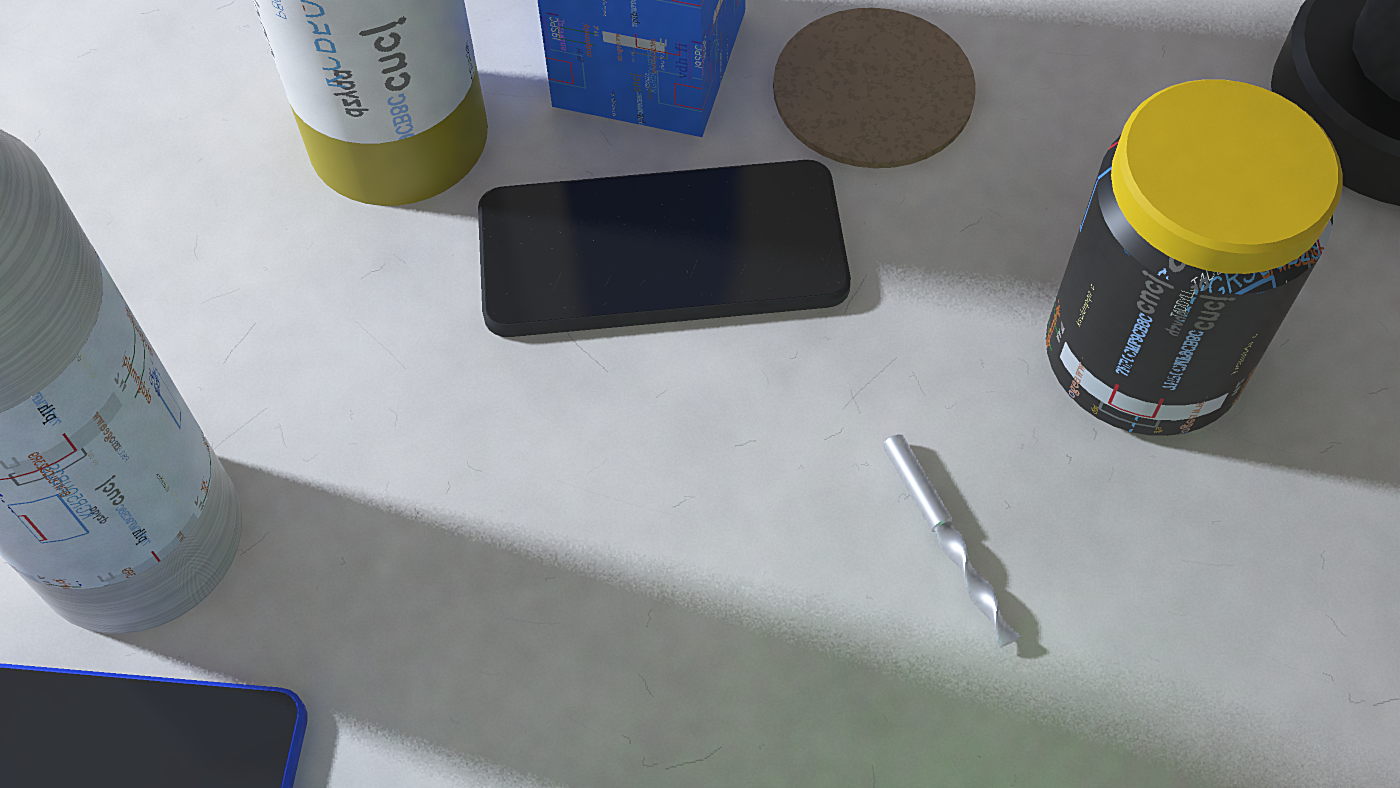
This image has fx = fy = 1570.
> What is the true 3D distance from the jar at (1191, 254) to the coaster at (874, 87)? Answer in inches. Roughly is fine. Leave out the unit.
8
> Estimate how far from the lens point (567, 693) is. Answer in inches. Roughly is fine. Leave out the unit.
21
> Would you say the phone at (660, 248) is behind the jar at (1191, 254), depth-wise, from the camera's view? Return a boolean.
True
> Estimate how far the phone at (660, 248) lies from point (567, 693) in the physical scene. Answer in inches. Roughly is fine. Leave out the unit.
7
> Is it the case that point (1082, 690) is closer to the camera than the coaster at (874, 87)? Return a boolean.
True
